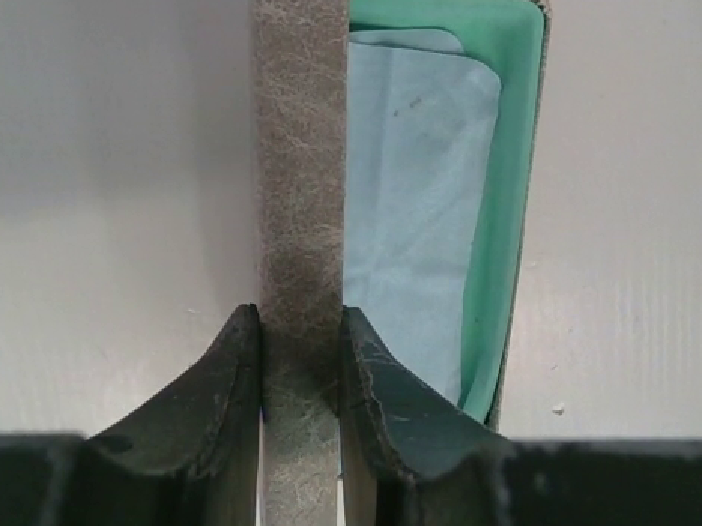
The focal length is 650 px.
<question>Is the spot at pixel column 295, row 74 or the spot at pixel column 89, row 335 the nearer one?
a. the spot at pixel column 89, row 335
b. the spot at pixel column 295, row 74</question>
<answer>b.</answer>
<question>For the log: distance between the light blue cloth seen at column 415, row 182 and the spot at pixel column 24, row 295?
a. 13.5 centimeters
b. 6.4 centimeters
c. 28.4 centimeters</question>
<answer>a.</answer>
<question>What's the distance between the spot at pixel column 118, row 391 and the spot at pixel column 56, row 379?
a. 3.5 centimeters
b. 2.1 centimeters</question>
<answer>b.</answer>
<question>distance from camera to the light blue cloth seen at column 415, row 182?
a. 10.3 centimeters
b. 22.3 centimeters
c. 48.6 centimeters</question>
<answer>b.</answer>
